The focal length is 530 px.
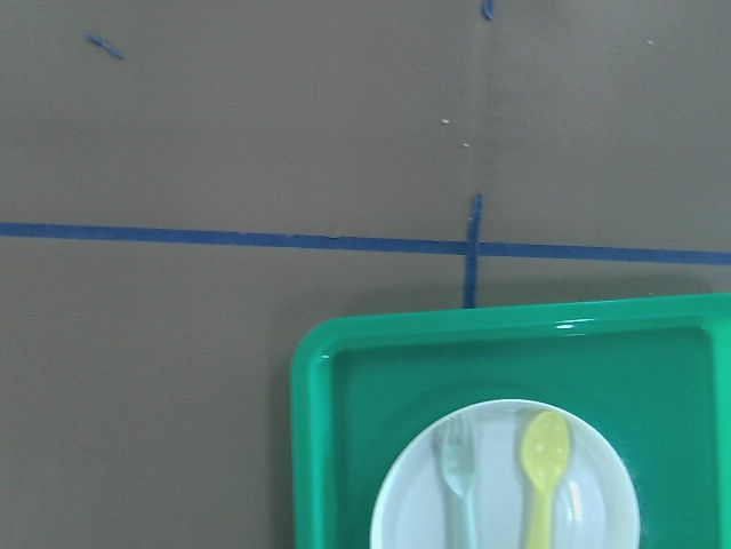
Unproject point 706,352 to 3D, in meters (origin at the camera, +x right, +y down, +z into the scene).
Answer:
(0.255, 0.057, 0.396)

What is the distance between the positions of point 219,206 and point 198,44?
11.9 cm

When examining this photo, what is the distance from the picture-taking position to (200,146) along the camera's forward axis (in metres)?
0.382

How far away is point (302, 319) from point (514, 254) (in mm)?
163

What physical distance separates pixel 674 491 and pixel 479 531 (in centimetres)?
15.1

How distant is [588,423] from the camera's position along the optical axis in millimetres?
390

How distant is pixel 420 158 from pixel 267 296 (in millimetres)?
150

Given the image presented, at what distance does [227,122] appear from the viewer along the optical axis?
0.384 meters

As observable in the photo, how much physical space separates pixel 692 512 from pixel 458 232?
0.270m

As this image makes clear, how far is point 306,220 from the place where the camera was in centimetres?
38.5

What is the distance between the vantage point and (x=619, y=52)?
0.397 m

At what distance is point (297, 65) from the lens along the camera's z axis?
387 millimetres

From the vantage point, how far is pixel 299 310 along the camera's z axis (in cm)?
38.3

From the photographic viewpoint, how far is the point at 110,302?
1.237 ft

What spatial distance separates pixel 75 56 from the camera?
0.380 m

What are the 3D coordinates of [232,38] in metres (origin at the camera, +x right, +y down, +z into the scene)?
(-0.097, -0.173, 0.385)

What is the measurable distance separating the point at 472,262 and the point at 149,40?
0.933 feet

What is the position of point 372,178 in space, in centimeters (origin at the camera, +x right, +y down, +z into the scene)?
(0.5, -7.1, 38.7)
